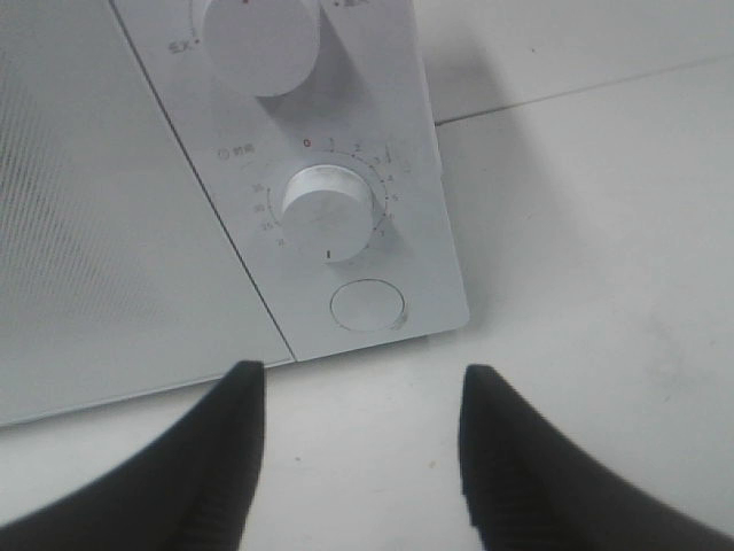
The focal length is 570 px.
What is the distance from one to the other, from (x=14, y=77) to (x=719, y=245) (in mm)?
328

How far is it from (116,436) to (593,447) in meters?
0.23

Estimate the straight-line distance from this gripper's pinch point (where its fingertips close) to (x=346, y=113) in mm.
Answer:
120

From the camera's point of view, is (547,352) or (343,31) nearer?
(343,31)

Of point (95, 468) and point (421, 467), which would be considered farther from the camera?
point (95, 468)

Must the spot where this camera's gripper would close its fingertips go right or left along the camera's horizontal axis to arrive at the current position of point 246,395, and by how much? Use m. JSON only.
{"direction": "left", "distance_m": 0.021}

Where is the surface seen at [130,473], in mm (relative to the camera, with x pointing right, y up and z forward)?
(-30, -28, 74)

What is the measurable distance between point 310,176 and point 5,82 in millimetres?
107

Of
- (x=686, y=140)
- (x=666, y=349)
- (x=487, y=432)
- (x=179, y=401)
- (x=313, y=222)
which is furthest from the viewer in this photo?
(x=686, y=140)

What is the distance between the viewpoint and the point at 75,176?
0.22 m

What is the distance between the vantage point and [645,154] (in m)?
0.38

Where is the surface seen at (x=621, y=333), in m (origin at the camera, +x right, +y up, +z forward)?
(0.121, -0.038, 0.276)

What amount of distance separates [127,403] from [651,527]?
305mm

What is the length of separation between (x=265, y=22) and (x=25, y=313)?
0.18 m

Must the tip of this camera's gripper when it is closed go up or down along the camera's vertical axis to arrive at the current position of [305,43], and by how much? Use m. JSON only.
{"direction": "up", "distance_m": 0.096}

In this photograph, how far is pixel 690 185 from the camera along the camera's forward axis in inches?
13.70

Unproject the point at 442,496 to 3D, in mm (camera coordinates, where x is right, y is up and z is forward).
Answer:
(30, -99, 235)

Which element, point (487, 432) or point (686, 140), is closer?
point (487, 432)

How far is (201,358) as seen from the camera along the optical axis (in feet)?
0.94

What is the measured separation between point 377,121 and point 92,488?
164mm

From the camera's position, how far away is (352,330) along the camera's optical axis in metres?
0.28

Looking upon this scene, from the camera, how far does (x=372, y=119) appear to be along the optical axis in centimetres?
20.9

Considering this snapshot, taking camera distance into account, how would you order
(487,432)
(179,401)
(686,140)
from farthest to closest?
(686,140) > (179,401) > (487,432)

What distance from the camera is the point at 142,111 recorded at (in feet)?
0.67

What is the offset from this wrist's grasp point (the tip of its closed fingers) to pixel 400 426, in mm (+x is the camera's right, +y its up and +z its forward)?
(15, -49, 146)

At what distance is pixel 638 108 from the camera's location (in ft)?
1.40

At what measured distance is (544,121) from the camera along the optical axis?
0.44 metres
